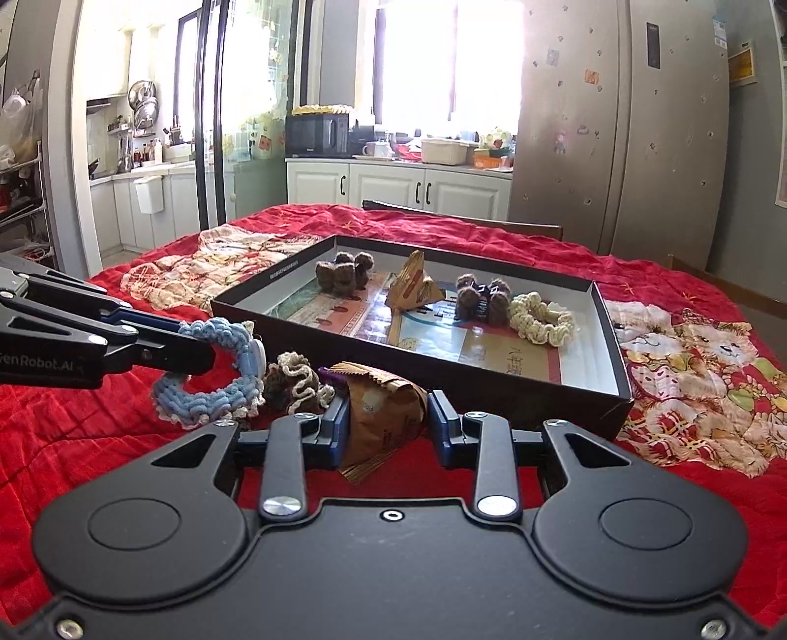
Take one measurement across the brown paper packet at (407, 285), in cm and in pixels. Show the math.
Real span ≈ 4.4 cm
Opposite edges: (386, 297), (428, 275)
Span in the image = √((428 − 386)² + (297 − 275)²) = 47 px
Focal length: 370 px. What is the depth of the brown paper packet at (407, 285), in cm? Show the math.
Distance from the camera = focal length × real span / span in the image = 370 × 4.4 / 47 = 34.6 cm
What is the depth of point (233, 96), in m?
1.743
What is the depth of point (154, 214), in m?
2.533
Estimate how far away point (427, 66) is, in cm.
196.5
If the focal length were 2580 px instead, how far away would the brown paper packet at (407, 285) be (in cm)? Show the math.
Distance from the camera = focal length × real span / span in the image = 2580 × 4.4 / 47 = 241.5 cm
